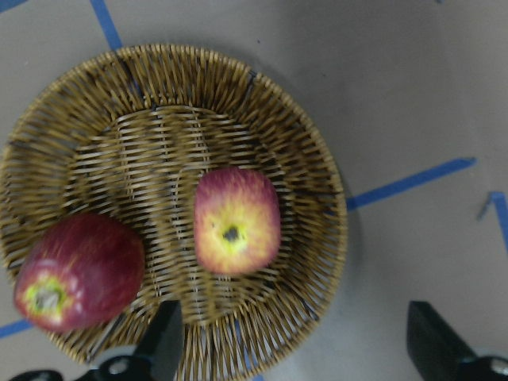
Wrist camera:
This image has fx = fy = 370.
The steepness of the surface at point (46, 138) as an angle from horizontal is 52 degrees.
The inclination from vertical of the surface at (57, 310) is 81 degrees.
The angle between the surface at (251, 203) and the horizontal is 20 degrees.
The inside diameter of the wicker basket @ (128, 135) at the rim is 22.6 cm.
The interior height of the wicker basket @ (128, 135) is 3.7 cm.
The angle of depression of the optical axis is 81 degrees.
